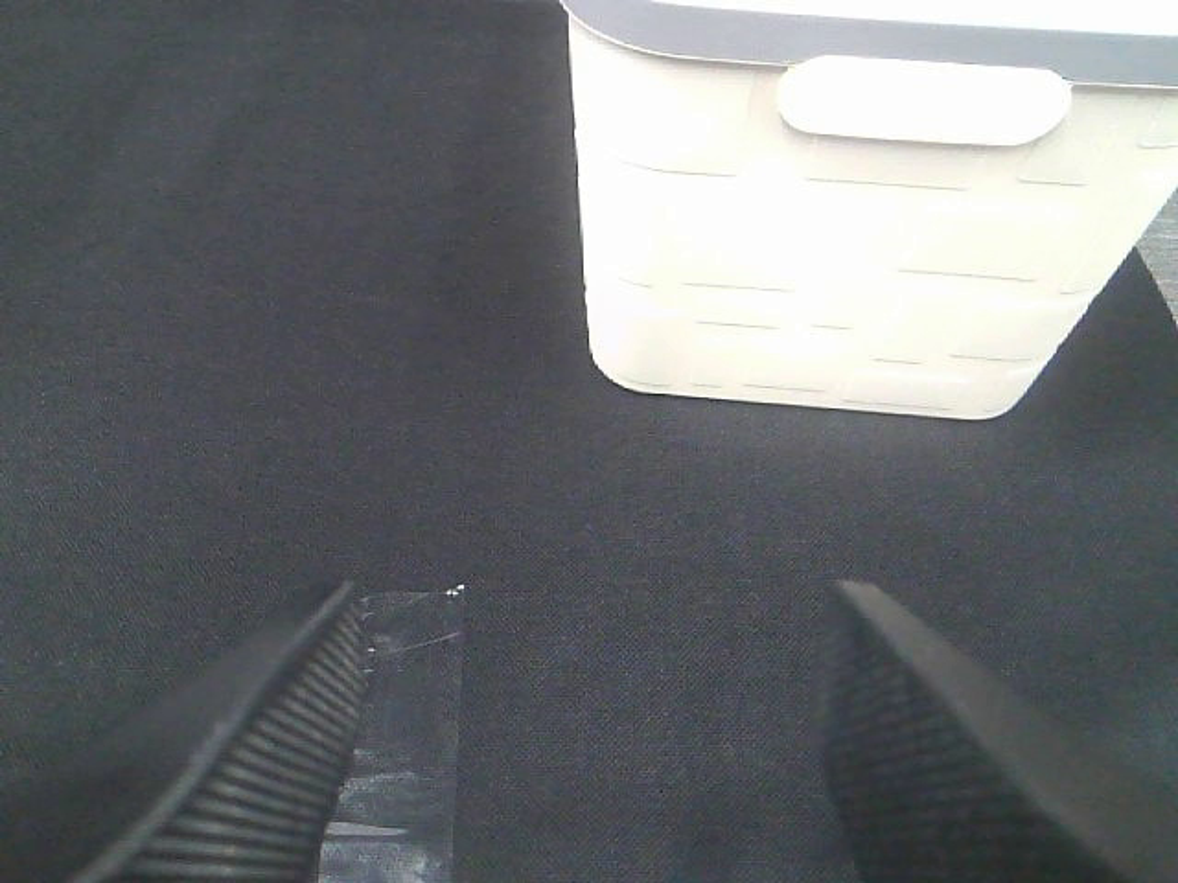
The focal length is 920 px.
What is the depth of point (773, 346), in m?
0.40
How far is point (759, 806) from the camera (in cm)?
33.7
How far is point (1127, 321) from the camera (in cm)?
49.7
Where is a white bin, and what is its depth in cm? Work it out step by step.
Position in the image: (829, 241)
Edge pixels: (580, 209), (1160, 209)
Apparent size = 1160 − 580 = 580 px
True size ≈ 20.1 cm
Distance = focal length × true size / apparent size = 920 × 20.1 / 580 = 31.9 cm
